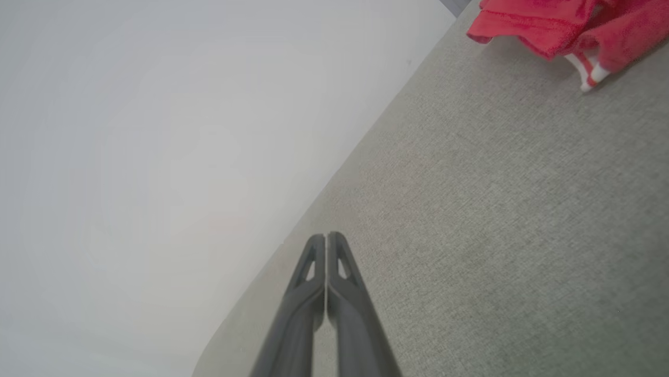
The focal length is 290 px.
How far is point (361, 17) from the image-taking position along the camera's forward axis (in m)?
0.50

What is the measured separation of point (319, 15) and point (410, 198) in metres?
0.38

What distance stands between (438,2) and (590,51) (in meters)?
0.44

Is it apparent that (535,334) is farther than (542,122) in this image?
No

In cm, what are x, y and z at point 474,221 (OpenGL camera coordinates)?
(9.1, -2.1, -19.1)

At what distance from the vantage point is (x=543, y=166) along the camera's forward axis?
172 mm

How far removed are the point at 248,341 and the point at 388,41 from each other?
21.18 inches

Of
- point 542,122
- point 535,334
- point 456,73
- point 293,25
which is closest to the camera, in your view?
point 535,334

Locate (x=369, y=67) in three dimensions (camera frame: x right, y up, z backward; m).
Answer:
(0.062, 0.217, -0.527)

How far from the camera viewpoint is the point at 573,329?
0.13 meters

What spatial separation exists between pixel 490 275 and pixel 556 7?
0.16 metres

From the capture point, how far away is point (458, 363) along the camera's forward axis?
16.1 centimetres

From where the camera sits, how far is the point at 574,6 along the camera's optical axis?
158mm

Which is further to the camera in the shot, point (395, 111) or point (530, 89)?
point (395, 111)

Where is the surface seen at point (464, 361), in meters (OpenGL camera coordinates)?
(0.071, -0.095, -0.159)

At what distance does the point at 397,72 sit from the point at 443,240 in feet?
1.40

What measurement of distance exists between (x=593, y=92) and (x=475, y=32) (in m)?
0.10

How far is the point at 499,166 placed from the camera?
0.641ft

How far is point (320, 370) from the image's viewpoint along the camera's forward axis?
0.24 metres

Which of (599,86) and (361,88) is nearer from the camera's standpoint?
(599,86)

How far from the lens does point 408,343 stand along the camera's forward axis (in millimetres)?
190

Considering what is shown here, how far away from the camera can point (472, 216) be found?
0.638 ft

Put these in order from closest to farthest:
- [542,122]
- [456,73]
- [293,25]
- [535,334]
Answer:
[535,334] → [542,122] → [456,73] → [293,25]
